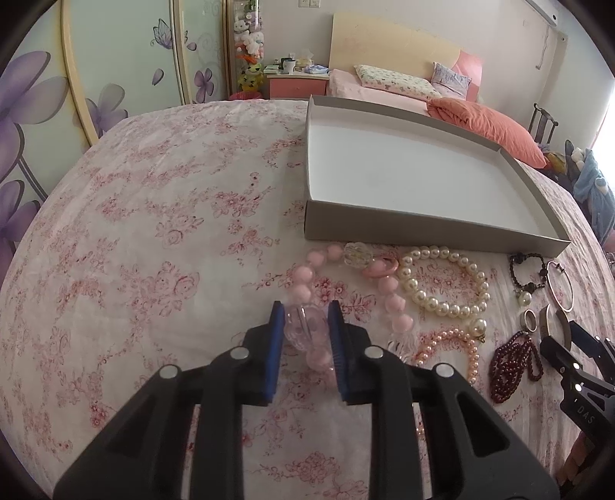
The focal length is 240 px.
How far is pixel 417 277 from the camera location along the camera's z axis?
0.148 metres

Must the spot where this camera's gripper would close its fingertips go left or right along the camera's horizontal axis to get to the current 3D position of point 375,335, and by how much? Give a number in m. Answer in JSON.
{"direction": "right", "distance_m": 0.039}

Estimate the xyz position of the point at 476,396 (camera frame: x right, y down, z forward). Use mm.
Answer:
(52, 45, 48)

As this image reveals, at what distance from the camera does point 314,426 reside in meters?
0.094

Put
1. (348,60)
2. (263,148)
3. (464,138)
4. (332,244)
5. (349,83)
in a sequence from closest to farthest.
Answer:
(332,244) < (263,148) < (464,138) < (349,83) < (348,60)

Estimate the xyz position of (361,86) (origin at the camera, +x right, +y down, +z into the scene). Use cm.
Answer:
(38.0, -113.4, 131.3)

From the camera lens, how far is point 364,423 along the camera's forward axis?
95mm

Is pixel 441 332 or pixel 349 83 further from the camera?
pixel 349 83

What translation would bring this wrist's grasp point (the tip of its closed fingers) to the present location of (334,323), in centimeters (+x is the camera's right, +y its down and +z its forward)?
(1.2, -0.3, -3.2)

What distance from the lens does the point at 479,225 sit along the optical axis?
13.5cm

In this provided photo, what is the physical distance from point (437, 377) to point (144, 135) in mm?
400

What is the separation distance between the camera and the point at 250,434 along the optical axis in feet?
0.289

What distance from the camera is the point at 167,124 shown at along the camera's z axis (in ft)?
0.890

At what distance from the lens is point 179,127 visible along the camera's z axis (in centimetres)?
26.1

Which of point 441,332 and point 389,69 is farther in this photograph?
point 389,69

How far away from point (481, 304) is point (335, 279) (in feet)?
0.356

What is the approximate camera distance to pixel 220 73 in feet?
4.712

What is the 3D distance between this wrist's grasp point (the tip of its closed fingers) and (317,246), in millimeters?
47

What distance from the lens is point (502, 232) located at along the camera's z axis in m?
0.138

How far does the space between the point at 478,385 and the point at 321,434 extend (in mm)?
103

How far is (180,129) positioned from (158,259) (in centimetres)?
21.9

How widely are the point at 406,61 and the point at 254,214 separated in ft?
7.225

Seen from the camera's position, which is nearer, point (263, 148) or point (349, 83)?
point (263, 148)

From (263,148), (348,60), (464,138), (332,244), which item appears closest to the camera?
(332,244)

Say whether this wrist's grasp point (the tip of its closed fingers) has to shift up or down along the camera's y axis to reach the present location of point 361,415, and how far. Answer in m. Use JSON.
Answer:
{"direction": "down", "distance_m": 0.050}

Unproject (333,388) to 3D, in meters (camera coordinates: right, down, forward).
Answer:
(0.014, 0.070, 0.106)

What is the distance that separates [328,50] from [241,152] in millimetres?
2020
